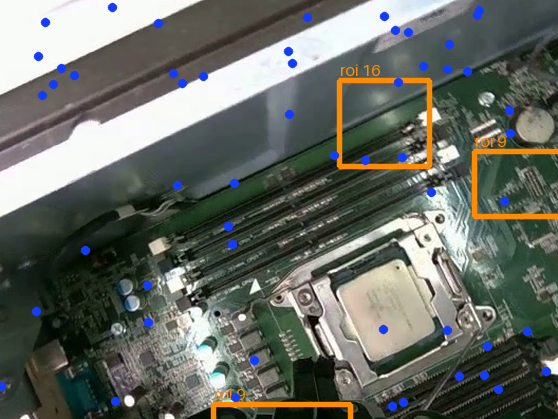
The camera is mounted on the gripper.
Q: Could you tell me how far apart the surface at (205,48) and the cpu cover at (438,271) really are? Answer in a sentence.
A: Going straight from the surface at (205,48) to the cpu cover at (438,271) covers 7.1 inches.
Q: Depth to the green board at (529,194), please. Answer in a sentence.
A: Measured from the camera, the green board at (529,194) is 8.8 inches away.
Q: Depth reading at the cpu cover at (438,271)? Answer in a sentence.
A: The camera is separated from the cpu cover at (438,271) by 8.4 inches.
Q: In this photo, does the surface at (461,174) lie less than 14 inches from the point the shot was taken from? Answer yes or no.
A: yes
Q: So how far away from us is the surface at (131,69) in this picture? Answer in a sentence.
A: The surface at (131,69) appears at a camera distance of 2.8 inches.
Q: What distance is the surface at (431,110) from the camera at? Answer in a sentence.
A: The z-distance from the camera to the surface at (431,110) is 8.1 inches.
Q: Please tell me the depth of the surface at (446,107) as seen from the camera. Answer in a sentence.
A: The estimated depth of the surface at (446,107) from the camera is 8.8 inches.
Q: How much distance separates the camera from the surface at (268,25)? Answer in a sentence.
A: Seen from the camera, the surface at (268,25) lies at a depth of 2.8 inches.
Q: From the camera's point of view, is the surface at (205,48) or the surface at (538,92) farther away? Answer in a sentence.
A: Between the surface at (538,92) and the surface at (205,48), the object deeper in the scene is the surface at (538,92).
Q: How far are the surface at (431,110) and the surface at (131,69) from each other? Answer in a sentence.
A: A straight line from the surface at (431,110) to the surface at (131,69) would be 6.7 inches long.
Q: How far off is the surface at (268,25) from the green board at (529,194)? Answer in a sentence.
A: The straight-line distance between the green board at (529,194) and the surface at (268,25) is 8.0 inches.
